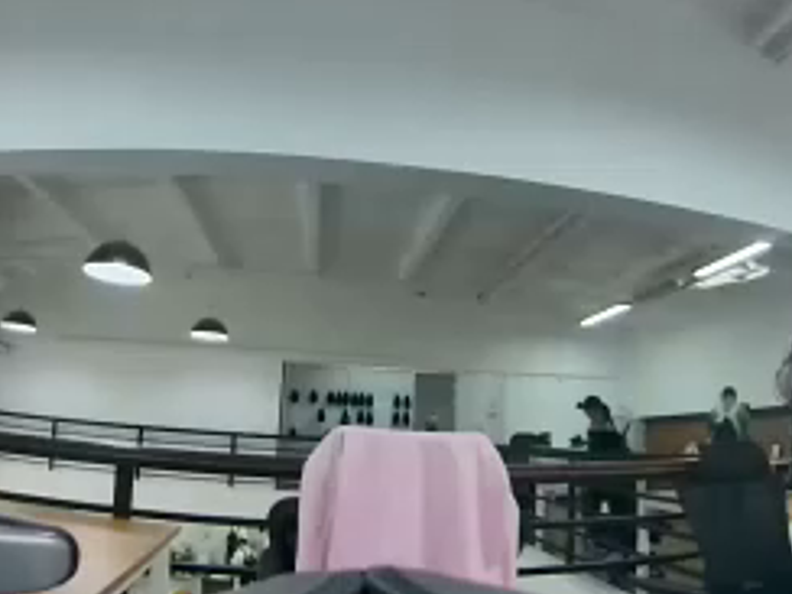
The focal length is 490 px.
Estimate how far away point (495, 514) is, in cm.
84.1
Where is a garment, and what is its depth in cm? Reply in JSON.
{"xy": [410, 504], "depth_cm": 82.7}
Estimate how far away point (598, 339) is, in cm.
689.5
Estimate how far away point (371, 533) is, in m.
0.812
